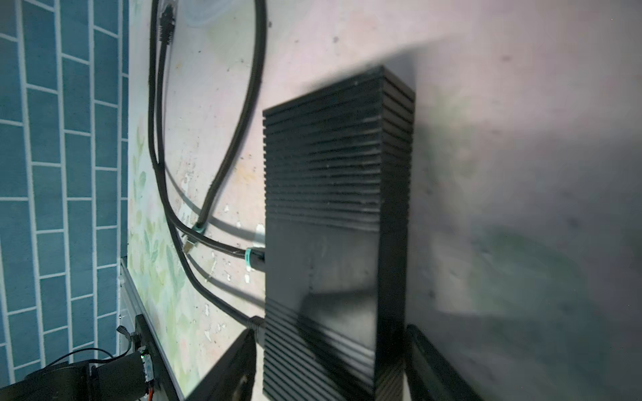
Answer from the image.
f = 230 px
Assuming the switch at pixel (330, 174) stays put, should the teal-banded plug at pixel (254, 258) be carried down or up in the picture to reach it? up
Which lateral direction should the end effector move to line up with the teal-banded plug at pixel (254, 258)? left
Destination is the teal-banded plug at pixel (254, 258). Moving the switch at pixel (330, 174) there: closer to the camera or farther from the camera? farther
